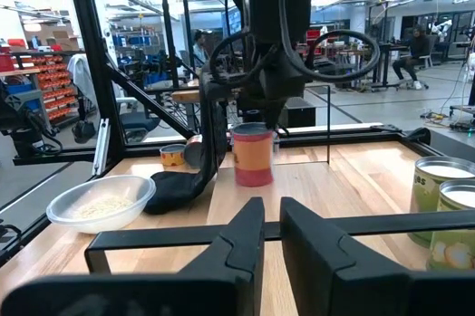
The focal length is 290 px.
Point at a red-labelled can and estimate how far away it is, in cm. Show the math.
Location: (251, 134)
Endpoints: (252, 122), (252, 186)
Size in the image = 186 − 122 = 64 px
True size ≈ 9.9 cm
Distance = focal length × true size ÷ size in the image = 290 × 9.9 ÷ 64 = 44.9 cm
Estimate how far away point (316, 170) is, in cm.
50.6
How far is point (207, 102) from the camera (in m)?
0.487
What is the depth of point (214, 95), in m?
0.403
